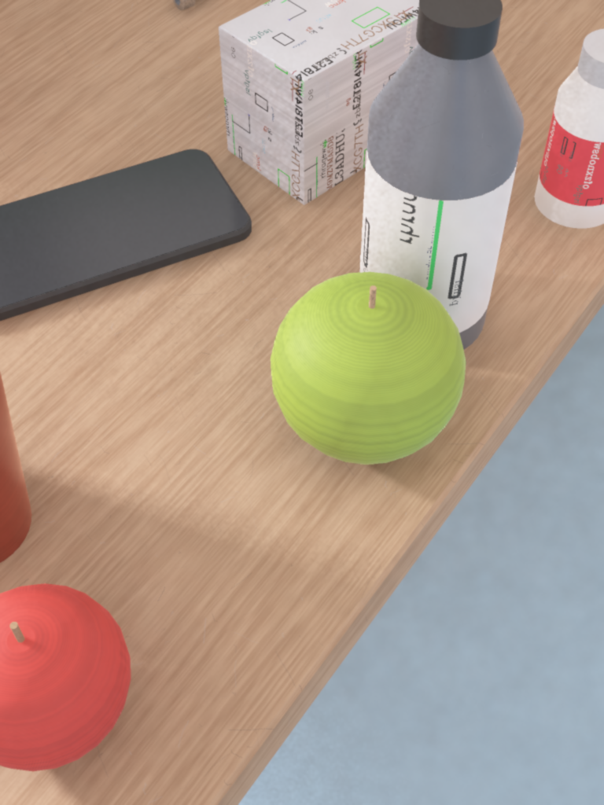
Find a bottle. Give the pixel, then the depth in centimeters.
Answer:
(443,162), 38.8 centimeters

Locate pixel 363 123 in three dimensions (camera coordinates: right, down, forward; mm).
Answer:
(32, -146, 536)

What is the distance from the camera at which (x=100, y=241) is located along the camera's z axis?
0.515 metres

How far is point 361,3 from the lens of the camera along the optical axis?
522 millimetres

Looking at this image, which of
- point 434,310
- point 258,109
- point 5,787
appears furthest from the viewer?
point 258,109

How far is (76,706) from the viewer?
1.077ft

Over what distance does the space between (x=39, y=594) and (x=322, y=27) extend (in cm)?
31.5

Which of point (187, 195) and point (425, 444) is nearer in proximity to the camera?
point (425, 444)

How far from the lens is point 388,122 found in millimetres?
395

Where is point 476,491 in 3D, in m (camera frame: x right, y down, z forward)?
(0.220, 0.113, 1.293)

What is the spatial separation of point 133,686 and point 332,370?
139 mm

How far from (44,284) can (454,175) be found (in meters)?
0.213

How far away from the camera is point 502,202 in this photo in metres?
0.417

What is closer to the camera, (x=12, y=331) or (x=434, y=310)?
(x=434, y=310)

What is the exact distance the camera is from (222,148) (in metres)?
0.573

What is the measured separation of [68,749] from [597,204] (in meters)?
0.362

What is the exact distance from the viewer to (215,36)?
25.22 inches

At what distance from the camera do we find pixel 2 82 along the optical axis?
0.612 m
